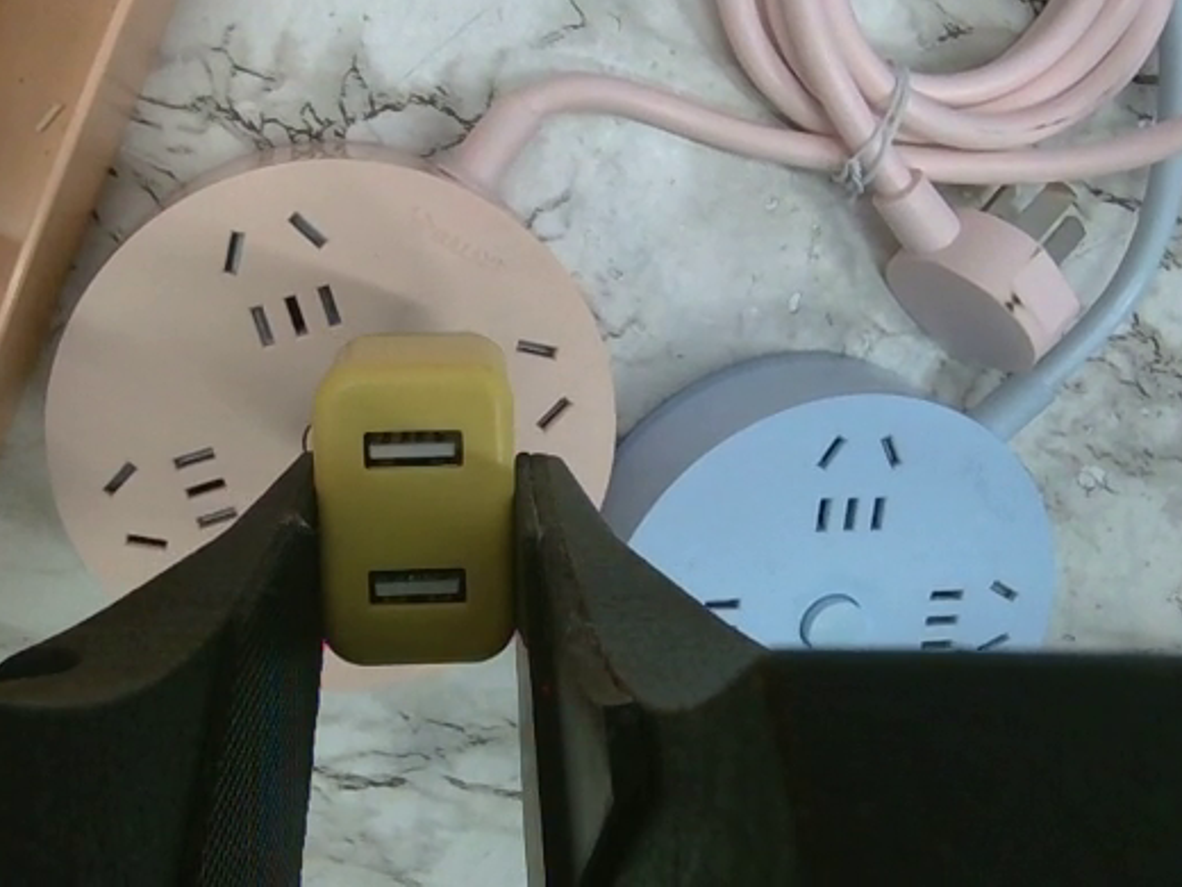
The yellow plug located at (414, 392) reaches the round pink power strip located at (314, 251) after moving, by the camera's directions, 2.1cm left, 2.3cm up and 5.3cm forward.
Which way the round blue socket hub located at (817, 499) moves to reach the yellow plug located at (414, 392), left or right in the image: left.
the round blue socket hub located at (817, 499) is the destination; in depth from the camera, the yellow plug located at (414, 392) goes farther
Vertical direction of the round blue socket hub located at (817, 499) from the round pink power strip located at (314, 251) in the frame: down
